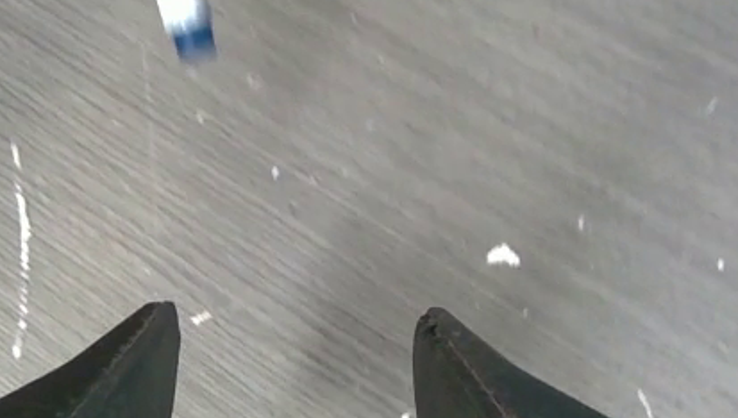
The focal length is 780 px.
Operator: The spot at (x=685, y=54) is how far from the spot at (x=306, y=29)? Measure in inches. Digits only.
Robot: 5.0
Operator: Determine whether the spot at (x=606, y=392) is positioned at a distance of less than 4.6 in from the camera.
Robot: No.
Operator: I want to know how far the spot at (x=163, y=275) is from the camera. Measure in inches. Digits only.
Robot: 10.7
Operator: the camera and the spot at (x=274, y=331) more than 6 in apart?
Robot: Yes.
